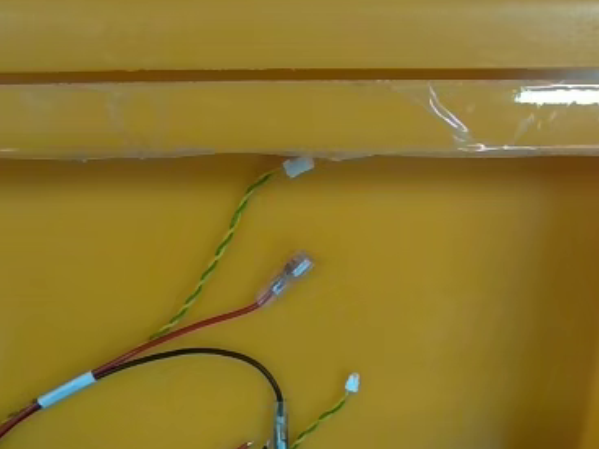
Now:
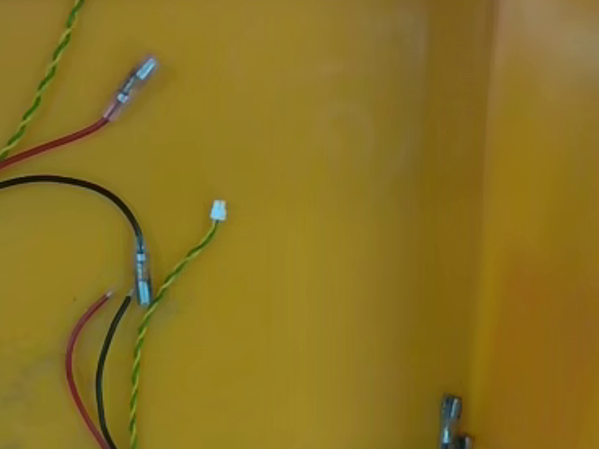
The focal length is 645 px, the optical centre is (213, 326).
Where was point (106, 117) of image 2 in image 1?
[259, 303]
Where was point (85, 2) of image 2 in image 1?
[249, 205]
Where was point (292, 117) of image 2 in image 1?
[426, 306]
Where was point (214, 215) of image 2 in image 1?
[348, 387]
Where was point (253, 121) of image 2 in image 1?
[390, 308]
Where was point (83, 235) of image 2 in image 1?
[230, 396]
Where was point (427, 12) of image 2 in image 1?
[562, 219]
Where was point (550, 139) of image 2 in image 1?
out of view
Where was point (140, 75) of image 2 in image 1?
[295, 274]
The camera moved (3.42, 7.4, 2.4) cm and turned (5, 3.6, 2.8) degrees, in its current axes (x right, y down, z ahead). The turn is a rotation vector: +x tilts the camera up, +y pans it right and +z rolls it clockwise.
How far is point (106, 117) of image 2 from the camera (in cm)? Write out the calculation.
Same point in image 1: (259, 303)
Lens distortion: small
With the camera's turn undone = (259, 303) rotated by (-5, -3.6, -2.8) degrees = (219, 358)
Parallax in y = 358 - 117 = 241 px
Pixels from centre = 358 - 326 = 32 px
Depth = (focal length * move down - pixels from centre * move ahead) / parallax = (645 * 7.4 - 32 * 2.4) / 241 = (4773 - 76.8) / 241 = 4696.2 / 241 = 19.5 cm
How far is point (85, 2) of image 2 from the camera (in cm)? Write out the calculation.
Same point in image 1: (249, 205)
Lens distortion: small
With the camera's turn undone = (249, 205) rotated by (-5, -3.6, -2.8) degrees = (204, 262)
Parallax in y = 262 - 2 = 260 px
Pixels from centre = 262 - 326 = -64 px
Depth = (focal length * move down - pixels from centre * move ahead) / parallax = (645 * 7.4 - (-64) * 2.4) / 260 = (4773 - (-153.6)) / 260 = 4926.6 / 260 = 18.9 cm
